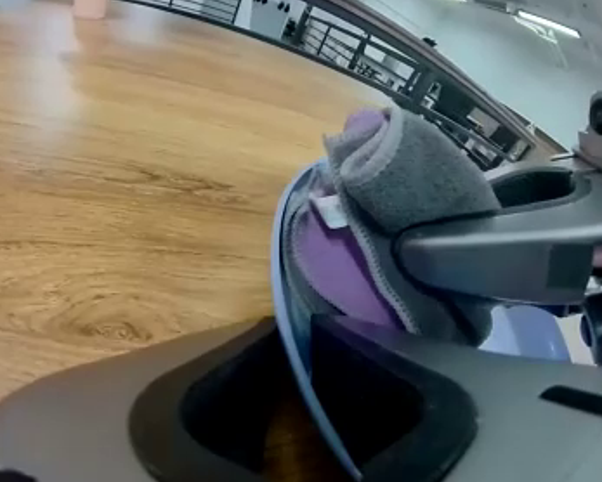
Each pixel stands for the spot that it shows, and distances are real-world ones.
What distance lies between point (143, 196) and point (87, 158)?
4.7 centimetres

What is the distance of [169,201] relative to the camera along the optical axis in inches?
5.42

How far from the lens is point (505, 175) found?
11.9 cm

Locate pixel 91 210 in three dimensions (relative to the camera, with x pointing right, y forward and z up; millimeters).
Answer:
(-106, 111, 11)

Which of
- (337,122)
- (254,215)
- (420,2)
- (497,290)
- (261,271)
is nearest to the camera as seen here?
(497,290)

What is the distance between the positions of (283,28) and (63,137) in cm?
650.9

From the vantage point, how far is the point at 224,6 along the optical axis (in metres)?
3.630

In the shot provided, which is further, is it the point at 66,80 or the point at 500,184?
the point at 66,80

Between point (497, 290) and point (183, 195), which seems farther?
point (183, 195)

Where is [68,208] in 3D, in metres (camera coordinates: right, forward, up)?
(-0.116, 0.104, 0.011)

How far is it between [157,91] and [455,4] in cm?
685.7

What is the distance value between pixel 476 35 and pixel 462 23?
0.437 m

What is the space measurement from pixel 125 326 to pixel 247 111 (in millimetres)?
234

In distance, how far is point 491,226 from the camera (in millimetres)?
86

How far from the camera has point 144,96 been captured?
188 millimetres

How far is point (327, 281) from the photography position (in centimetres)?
12.2

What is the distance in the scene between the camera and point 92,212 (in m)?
0.111

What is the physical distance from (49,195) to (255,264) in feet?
0.384

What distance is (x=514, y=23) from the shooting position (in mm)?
3014

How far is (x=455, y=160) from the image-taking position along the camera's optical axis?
0.294 ft

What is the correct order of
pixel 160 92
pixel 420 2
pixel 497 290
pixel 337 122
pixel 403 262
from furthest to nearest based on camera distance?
pixel 420 2 → pixel 337 122 → pixel 160 92 → pixel 403 262 → pixel 497 290

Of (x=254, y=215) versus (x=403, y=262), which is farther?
(x=254, y=215)

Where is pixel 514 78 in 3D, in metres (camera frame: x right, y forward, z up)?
(4.073, 3.490, 2.804)
